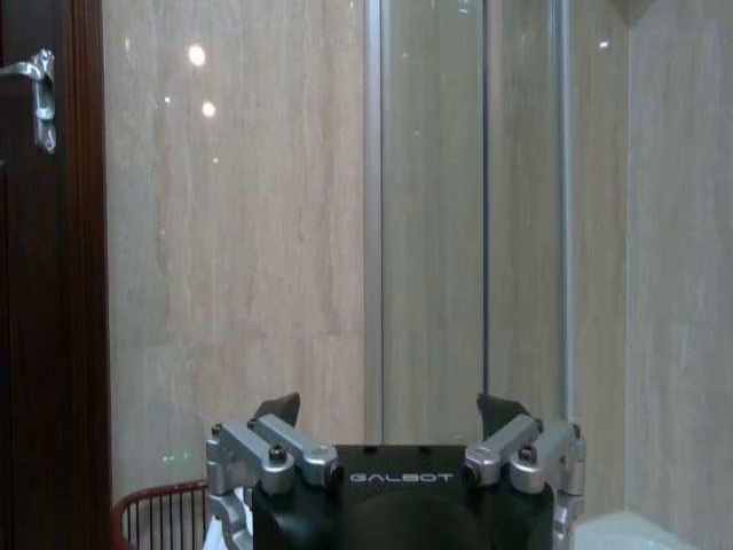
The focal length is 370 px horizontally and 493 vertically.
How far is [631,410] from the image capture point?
108.9cm

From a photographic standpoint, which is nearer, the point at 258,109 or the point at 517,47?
the point at 258,109

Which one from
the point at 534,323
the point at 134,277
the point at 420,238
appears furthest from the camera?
the point at 534,323

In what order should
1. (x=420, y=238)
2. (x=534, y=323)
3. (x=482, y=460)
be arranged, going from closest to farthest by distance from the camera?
1. (x=482, y=460)
2. (x=420, y=238)
3. (x=534, y=323)

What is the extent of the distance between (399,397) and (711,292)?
804 mm

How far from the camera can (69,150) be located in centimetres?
64.5

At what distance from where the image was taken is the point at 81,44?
2.118 feet

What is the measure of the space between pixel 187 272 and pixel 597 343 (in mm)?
1094

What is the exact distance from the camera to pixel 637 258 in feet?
3.56

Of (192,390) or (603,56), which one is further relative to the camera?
(603,56)

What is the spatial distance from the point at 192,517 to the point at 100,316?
33.0 centimetres

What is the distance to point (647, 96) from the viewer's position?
107.6 centimetres

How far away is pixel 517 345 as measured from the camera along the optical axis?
3.290 feet

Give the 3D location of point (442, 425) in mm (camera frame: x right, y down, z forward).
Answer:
(176, 258, 903)

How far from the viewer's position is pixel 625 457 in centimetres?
110.2

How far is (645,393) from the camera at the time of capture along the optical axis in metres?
1.05

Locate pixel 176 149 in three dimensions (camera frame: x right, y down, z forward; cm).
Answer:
(-36.9, -19.2, 71.2)

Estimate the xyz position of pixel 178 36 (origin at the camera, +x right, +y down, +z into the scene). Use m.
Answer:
(-0.366, -0.354, 0.711)

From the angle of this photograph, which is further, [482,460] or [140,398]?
[140,398]

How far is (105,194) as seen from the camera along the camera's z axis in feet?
2.18

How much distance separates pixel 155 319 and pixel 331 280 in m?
0.35

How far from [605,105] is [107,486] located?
141.3cm

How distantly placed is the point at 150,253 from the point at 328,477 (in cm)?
70.3
